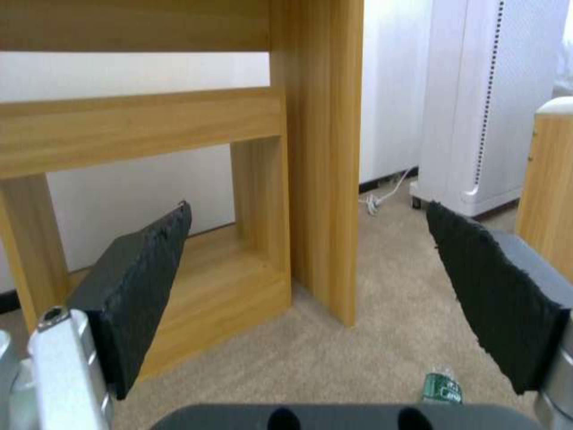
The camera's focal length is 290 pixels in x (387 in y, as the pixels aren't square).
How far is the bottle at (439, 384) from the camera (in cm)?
54.7
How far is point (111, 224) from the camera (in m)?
1.015
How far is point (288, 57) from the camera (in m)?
0.783
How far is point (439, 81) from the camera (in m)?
1.208
